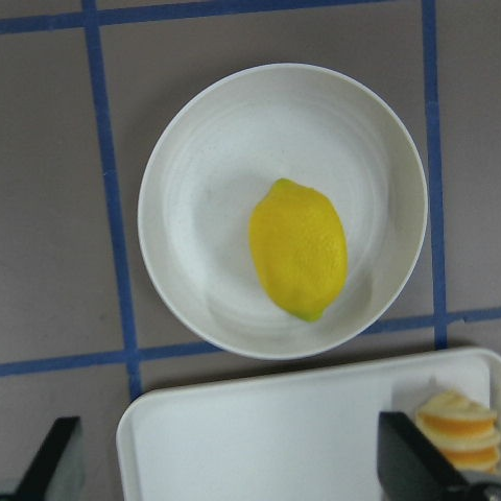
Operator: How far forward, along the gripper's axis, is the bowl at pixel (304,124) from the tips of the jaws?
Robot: Around 7.6 inches forward.
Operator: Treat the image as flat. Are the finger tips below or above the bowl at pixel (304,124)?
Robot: The finger tips appear below the bowl at pixel (304,124) in the image.
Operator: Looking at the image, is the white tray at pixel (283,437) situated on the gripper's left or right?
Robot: The white tray? right.
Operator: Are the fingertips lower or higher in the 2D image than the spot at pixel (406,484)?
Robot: The fingertips are higher in the 2D image.
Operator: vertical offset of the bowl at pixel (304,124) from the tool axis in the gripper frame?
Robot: The gripper's vertical error to the bowl at pixel (304,124), expressed in its own frame, is 4.9 inches up.
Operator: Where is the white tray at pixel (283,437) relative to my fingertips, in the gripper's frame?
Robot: You'd move 2.3 inches to the right, 4.4 inches down and 8.1 inches forward.
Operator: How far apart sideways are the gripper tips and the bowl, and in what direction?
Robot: It comes to 2.6 inches to the right.
